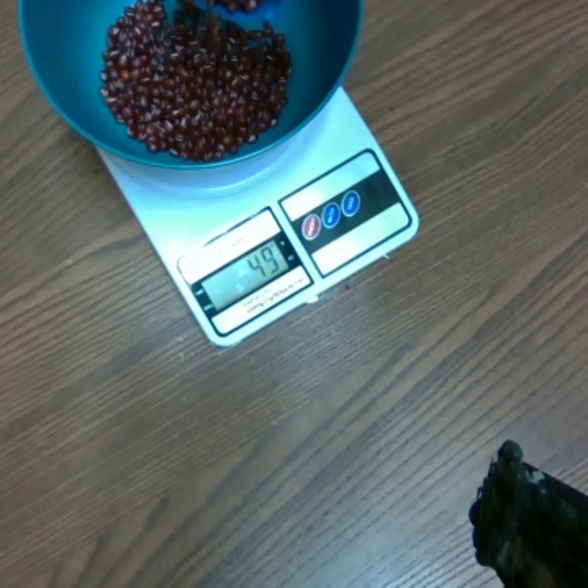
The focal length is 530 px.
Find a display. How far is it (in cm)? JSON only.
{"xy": [259, 266], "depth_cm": 33.2}
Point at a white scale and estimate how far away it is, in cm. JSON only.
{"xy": [271, 225], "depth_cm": 33.1}
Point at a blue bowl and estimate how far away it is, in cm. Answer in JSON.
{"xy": [66, 23], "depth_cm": 29.2}
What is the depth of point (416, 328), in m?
0.34
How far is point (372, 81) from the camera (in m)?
0.36
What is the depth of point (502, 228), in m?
0.35
